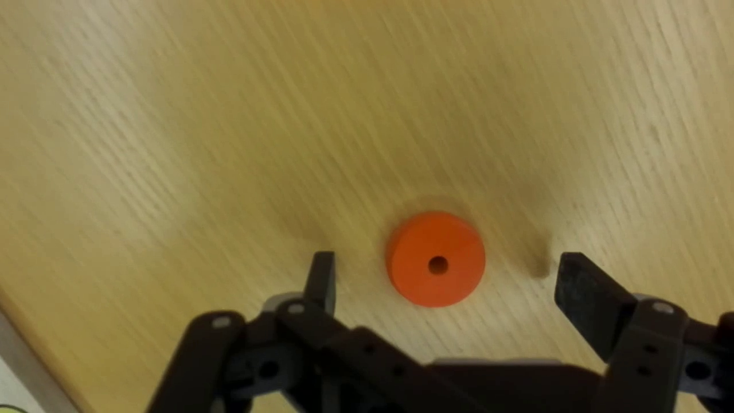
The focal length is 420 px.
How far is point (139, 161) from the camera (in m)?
0.151
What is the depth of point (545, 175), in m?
0.158
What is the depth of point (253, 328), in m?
0.114
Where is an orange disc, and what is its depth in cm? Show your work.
Pixel: (434, 245)
Edges: (386, 259), (484, 259)
Apparent size = 484 - 386 = 98 px
Actual size: about 3.7 cm
Distance = focal length * actual size / apparent size = 420 * 3.7 / 98 = 15.9 cm
